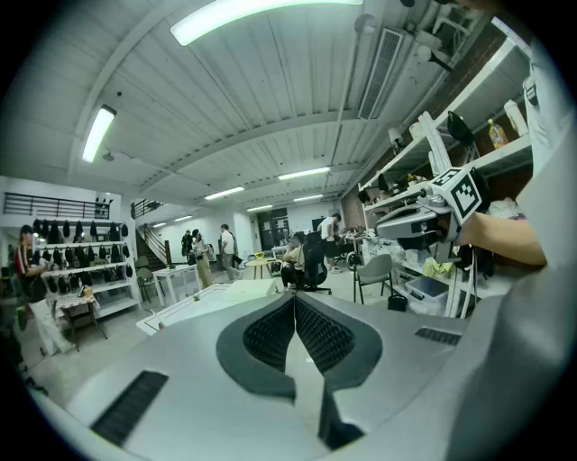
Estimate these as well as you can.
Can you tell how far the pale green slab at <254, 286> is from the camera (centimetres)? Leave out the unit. 90.5
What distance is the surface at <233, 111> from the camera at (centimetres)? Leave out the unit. 142.5
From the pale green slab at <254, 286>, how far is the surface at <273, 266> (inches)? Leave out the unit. 115.2
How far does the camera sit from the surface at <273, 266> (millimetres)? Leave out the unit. 3741
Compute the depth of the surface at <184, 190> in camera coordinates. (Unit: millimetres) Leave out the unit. 3461
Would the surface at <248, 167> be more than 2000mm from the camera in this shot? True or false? true
